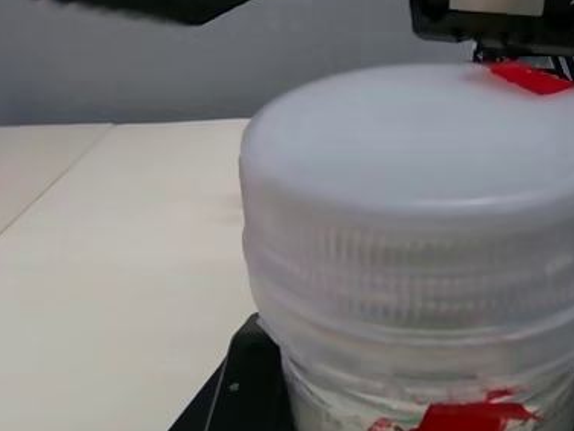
### For this photo, is the spot at (242, 408) or the spot at (38, 204) closer to the camera? Reply in plain English.
I'd say the spot at (242, 408).

### Is the spot at (396, 344) in excess of 2.6cm from the lens?
yes

### Using depth, how far is the spot at (419, 19) from the spot at (396, 344)? Roughly is fine. Reply in plain English.
I'd say 9cm.

